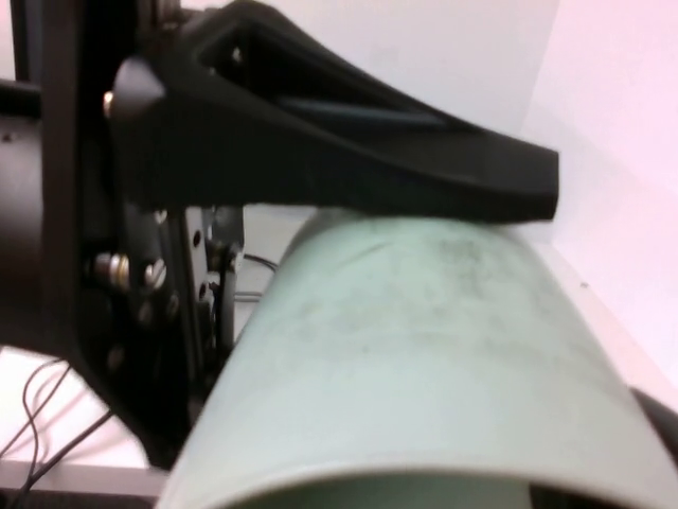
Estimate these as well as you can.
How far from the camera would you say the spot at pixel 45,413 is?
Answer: The camera sees the spot at pixel 45,413 at a depth of 23.4 inches.
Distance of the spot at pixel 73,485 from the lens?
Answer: The depth of the spot at pixel 73,485 is 21.9 inches.
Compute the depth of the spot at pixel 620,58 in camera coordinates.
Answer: The spot at pixel 620,58 appears at a camera distance of 27.2 inches.
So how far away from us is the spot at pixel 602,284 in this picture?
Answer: In this image, the depth of the spot at pixel 602,284 is roughly 28.7 inches.
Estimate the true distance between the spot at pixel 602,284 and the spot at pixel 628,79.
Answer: Going straight from the spot at pixel 602,284 to the spot at pixel 628,79 covers 8.8 inches.
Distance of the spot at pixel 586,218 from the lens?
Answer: The depth of the spot at pixel 586,218 is 29.7 inches.
